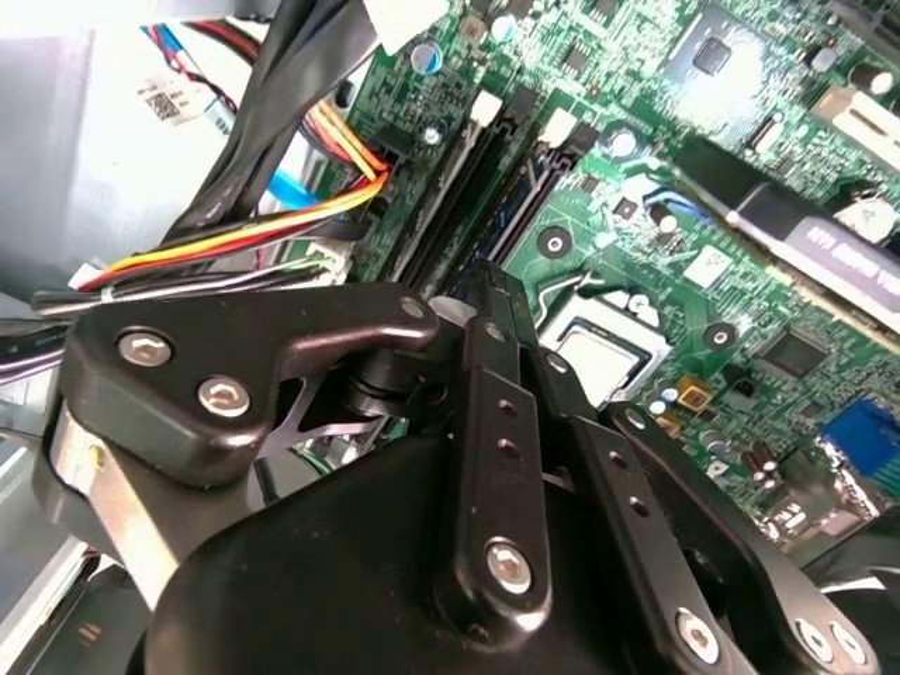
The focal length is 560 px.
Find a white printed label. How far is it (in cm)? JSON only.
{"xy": [710, 263], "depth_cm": 19.4}
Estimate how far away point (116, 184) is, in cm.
20.9
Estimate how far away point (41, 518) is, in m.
0.160
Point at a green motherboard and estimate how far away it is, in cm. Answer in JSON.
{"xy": [789, 359], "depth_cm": 21.1}
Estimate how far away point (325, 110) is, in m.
0.134
